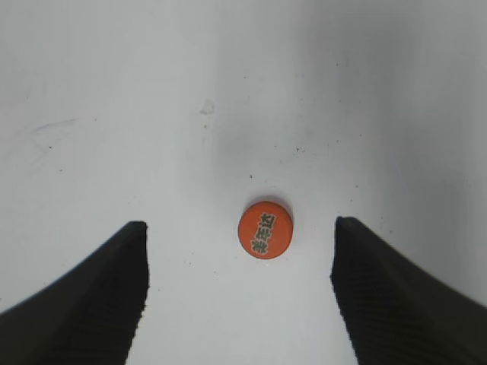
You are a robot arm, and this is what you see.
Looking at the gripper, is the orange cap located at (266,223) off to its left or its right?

right

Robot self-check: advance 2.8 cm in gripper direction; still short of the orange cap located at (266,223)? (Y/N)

Y.

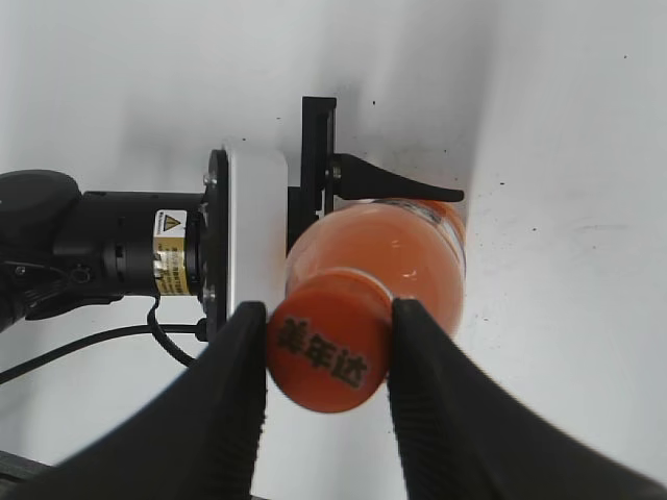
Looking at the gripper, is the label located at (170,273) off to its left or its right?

left

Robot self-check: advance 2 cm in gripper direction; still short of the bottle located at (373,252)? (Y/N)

Y.

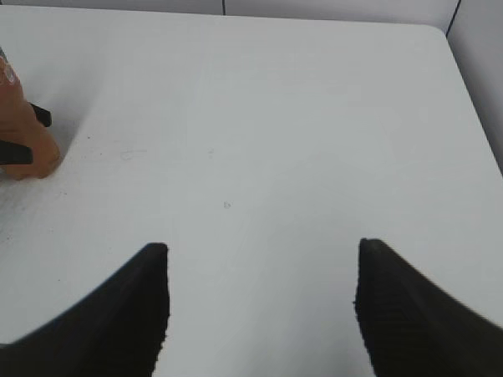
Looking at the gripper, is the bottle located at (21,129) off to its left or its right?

left

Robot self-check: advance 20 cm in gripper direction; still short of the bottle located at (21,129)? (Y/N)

Y.

